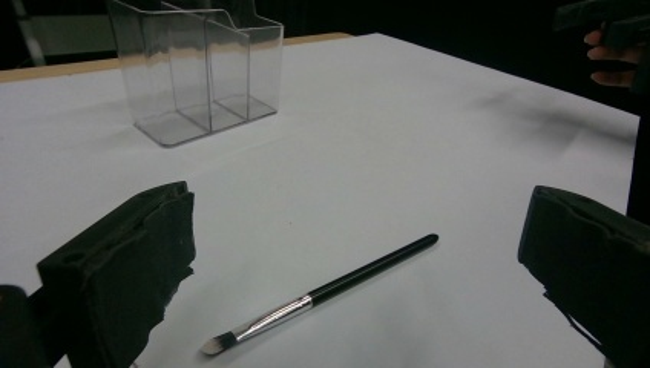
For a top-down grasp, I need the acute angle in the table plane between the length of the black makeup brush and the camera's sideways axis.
Approx. 34 deg.
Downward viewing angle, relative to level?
Approx. 36 deg.
